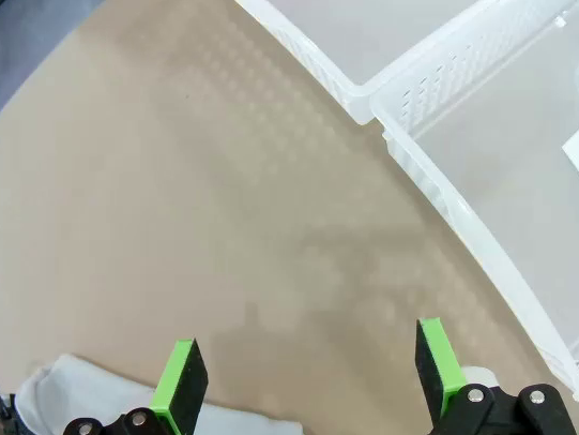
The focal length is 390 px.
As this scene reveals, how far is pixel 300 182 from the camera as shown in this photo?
0.836ft

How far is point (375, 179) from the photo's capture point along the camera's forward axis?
24.6 cm

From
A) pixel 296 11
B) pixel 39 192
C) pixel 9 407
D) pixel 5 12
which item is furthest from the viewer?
pixel 5 12

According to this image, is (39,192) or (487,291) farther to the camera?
(39,192)

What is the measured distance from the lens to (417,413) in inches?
8.71

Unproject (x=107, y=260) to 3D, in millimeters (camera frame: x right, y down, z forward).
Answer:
(-140, 33, 275)

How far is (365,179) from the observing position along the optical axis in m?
0.25

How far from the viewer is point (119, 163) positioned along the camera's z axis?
0.930 feet

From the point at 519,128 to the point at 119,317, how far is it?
0.32 meters

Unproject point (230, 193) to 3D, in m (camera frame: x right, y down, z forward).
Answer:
(-0.040, -0.017, 0.263)

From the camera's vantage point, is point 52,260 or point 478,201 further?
point 52,260

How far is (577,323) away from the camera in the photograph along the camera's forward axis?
0.21m

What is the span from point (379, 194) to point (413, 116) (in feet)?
0.18

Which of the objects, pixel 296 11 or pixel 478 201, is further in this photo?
pixel 296 11

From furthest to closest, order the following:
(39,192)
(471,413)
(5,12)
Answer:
(5,12)
(39,192)
(471,413)

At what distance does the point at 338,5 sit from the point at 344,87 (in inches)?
5.07

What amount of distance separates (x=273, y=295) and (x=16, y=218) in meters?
0.26

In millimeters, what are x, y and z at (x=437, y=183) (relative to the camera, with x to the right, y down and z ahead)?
(67, -16, 168)

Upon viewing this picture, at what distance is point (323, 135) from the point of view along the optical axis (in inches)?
10.09

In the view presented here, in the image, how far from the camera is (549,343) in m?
0.15

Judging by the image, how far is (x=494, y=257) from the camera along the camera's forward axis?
0.16 metres

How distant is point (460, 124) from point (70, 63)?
0.34 m

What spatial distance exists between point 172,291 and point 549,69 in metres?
0.32
